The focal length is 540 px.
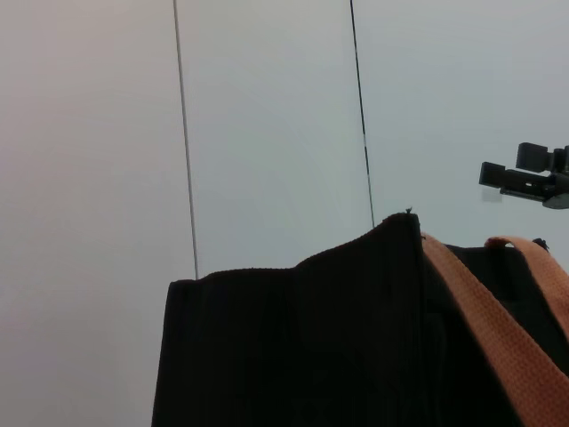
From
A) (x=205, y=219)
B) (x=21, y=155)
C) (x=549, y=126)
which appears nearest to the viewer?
(x=21, y=155)

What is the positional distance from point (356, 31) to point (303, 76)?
7.69 inches

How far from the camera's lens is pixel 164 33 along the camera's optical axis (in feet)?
2.135

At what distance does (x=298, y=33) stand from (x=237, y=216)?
341mm

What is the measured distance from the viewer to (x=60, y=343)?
1.705ft

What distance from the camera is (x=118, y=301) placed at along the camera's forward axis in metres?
0.570

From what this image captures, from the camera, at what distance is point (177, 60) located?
662mm

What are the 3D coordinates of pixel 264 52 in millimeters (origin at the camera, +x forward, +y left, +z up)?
(792, 20, 239)

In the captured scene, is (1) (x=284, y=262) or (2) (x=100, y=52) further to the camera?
(1) (x=284, y=262)

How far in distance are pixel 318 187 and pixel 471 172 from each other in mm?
245

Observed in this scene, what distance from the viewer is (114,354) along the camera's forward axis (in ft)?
1.839

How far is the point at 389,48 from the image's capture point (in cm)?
95.1

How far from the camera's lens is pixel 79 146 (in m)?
0.552

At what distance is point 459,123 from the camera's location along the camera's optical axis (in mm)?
879

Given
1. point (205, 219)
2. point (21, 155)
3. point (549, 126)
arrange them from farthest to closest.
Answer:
point (549, 126) → point (205, 219) → point (21, 155)

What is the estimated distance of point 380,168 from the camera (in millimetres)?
946

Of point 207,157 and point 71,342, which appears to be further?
point 207,157

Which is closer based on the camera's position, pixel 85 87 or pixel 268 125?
pixel 85 87

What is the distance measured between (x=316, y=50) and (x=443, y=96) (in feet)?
0.729

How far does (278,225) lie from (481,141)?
1.176 ft

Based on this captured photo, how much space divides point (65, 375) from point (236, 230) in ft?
0.876

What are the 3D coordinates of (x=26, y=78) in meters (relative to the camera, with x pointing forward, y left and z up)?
(0.515, 0.237, 0.129)

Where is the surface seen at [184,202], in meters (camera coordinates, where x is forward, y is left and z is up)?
(0.647, 0.112, 0.016)
